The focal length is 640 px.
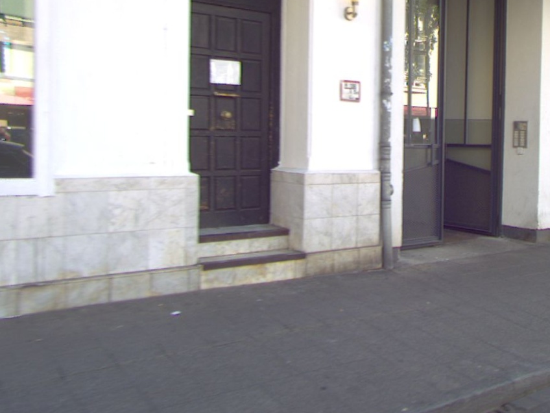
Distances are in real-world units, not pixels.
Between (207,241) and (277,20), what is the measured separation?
2.17 meters

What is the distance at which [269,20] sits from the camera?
6.26 m

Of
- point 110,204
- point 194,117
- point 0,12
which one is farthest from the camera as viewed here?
point 194,117

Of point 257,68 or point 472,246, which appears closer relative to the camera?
point 257,68

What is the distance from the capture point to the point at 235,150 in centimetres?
623

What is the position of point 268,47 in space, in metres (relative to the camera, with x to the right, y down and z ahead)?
(-0.06, -1.51, 6.32)

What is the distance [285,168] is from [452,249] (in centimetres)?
243

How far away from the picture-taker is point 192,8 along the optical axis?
19.2 ft

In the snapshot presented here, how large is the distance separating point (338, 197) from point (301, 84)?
1090mm

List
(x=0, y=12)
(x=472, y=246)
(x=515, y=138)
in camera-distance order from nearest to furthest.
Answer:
(x=0, y=12), (x=472, y=246), (x=515, y=138)

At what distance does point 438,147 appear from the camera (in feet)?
30.4

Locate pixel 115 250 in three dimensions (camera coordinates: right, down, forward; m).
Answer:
(-1.19, 0.31, 5.17)

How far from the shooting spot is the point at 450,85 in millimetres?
9148

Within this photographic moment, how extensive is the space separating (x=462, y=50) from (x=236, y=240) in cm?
489

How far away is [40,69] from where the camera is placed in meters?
4.78

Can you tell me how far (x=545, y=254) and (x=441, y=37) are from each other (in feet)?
9.07

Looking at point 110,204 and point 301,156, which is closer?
point 110,204

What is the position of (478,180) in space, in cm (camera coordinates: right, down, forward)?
(285, -34, 872)

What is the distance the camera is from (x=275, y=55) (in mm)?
6312

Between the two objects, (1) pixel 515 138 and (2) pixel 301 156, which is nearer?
(2) pixel 301 156

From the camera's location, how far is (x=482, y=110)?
8.63 m

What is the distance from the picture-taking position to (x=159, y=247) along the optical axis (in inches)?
210

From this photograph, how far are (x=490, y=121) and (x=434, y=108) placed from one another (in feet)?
4.35
